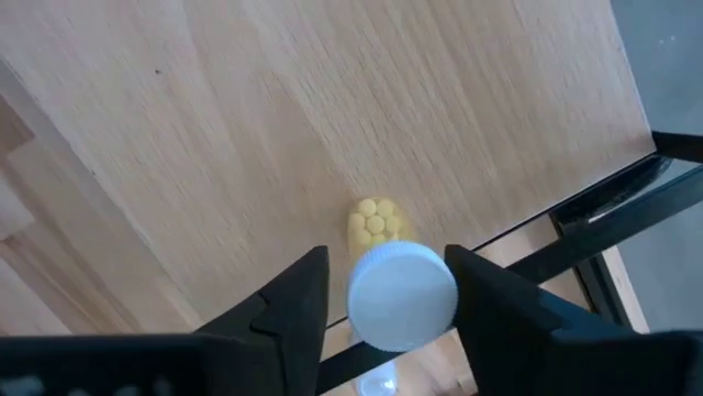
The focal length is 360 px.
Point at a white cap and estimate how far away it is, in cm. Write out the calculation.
Location: (401, 296)
Opposite edges: (347, 296), (458, 296)
Span in the image = 458 - 347 = 111 px
True span ≈ 2.6 cm
Depth = focal length * true span / span in the image = 360 * 2.6 / 111 = 8.4 cm
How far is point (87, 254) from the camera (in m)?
0.288
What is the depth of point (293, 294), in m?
0.073
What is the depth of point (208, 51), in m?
0.123
